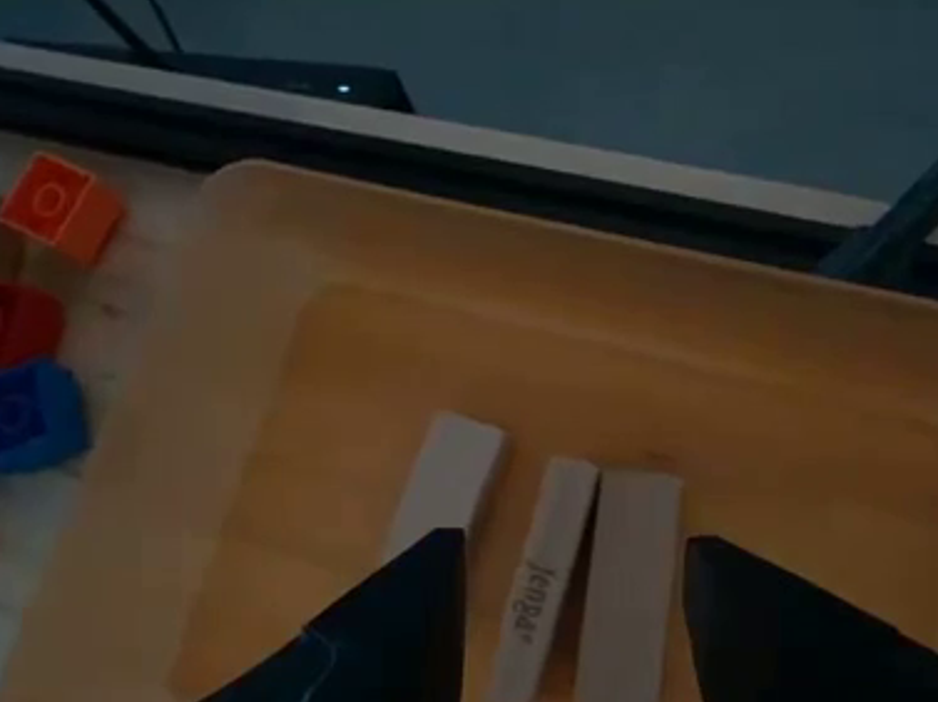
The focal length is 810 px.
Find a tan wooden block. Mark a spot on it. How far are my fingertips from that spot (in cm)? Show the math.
Where the fingertips would meet: at (587, 562), depth ≈ 10.9 cm
Tan wooden block: at (618, 650), depth ≈ 23.9 cm
Forward = object depth − fingertip depth = 23.9 − 10.9 = 13.0 cm
Right of the fingertips ≈ 2.2 cm
Down from the fingertips ≈ 4.8 cm
Distance = √(forward² + right² + down²) = √(13.0² + 2.2² + 4.8²) = 14.0 cm
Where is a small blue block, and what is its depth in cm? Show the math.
Position in the image: (21, 402)
Edges: (17, 368), (35, 468)
Apparent span = √((35 − 17)² + (468 − 368)²) = 102 px
Actual span ≈ 3.7 cm
Distance = focal length × actual span / apparent span = 810 × 3.7 / 102 = 29.4 cm
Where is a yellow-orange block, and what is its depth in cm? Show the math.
Position in the image: (60, 207)
Edges: (18, 184), (111, 231)
Apparent span = √((111 − 18)² + (231 − 184)²) = 104 px
Actual span ≈ 3.9 cm
Distance = focal length × actual span / apparent span = 810 × 3.9 / 104 = 30.4 cm
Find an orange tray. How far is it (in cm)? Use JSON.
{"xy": [884, 426], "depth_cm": 25.6}
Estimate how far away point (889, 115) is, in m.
1.146
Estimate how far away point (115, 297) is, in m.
0.323
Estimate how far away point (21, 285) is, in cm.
33.1
